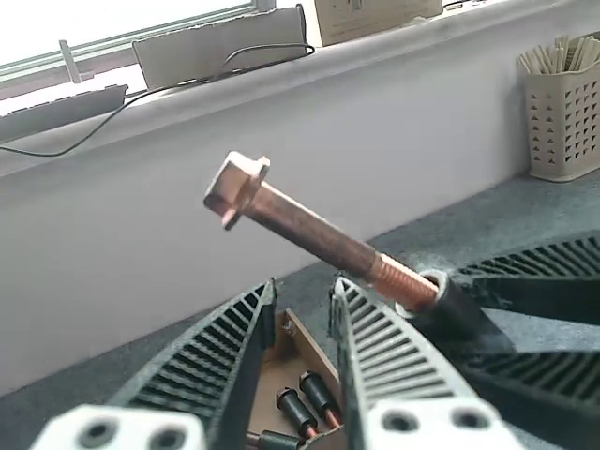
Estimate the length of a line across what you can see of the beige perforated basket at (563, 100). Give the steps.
Actual size ≈ 15.2 cm
Opposite edges: (562, 73), (562, 181)
Apparent size = 181 - 73 = 108 px
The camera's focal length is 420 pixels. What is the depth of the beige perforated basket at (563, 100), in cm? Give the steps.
Distance = focal length × actual size / apparent size = 420 × 15.2 / 108 = 59.1 cm
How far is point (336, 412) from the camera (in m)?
0.344
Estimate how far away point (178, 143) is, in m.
0.474
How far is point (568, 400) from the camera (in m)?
0.094
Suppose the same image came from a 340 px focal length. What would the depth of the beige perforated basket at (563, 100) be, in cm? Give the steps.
Distance = focal length × actual size / apparent size = 340 × 15.2 / 108 = 47.9 cm
